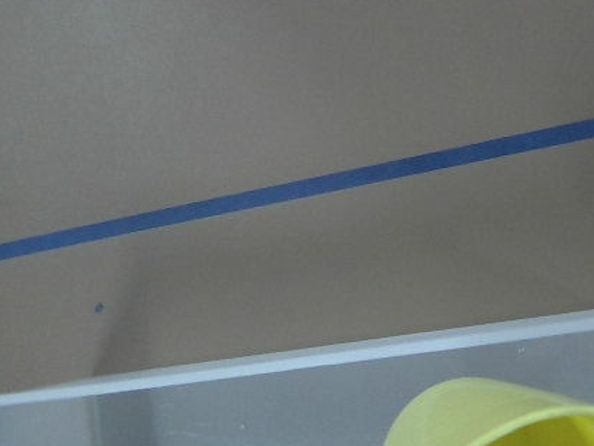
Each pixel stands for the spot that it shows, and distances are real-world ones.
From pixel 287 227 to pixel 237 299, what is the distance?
0.152 ft

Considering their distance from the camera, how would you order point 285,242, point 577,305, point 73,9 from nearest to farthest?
point 577,305 < point 285,242 < point 73,9

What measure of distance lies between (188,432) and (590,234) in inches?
8.97

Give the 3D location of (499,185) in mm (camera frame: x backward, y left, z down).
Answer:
(-324, -101, -18)

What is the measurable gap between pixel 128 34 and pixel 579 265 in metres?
0.27

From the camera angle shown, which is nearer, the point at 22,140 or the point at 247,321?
the point at 247,321

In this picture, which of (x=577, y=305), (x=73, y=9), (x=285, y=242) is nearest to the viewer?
(x=577, y=305)

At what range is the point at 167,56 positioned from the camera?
1.194 feet

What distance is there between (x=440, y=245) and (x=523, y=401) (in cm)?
14.2

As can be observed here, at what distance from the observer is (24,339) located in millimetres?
377

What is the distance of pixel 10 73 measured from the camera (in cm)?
38.4

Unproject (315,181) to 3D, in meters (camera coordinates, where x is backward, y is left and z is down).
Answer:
(-0.345, -0.010, -0.022)

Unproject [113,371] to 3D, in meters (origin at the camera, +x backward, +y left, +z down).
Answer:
(-0.366, 0.098, 0.079)

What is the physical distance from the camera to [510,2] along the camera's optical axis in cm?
32.4

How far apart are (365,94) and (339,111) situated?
16 mm

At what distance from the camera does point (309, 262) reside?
1.130 ft

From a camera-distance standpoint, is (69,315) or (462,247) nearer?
(462,247)

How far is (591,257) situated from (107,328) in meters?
0.25

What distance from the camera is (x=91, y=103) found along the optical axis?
373 millimetres

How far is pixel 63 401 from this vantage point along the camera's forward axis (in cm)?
37.1

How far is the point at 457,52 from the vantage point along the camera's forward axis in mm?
330

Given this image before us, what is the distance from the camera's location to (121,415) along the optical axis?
36.4 centimetres

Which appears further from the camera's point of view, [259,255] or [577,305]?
[259,255]
